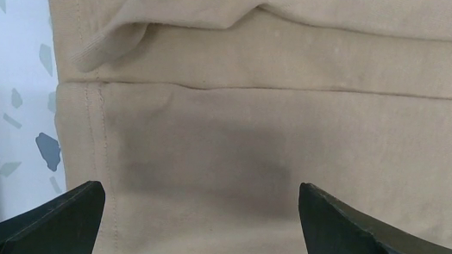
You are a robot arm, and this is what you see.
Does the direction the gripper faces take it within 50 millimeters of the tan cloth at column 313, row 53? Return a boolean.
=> false
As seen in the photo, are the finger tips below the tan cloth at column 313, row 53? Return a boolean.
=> true
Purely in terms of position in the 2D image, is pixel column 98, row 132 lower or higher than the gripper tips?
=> higher
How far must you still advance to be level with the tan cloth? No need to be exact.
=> 49 millimeters
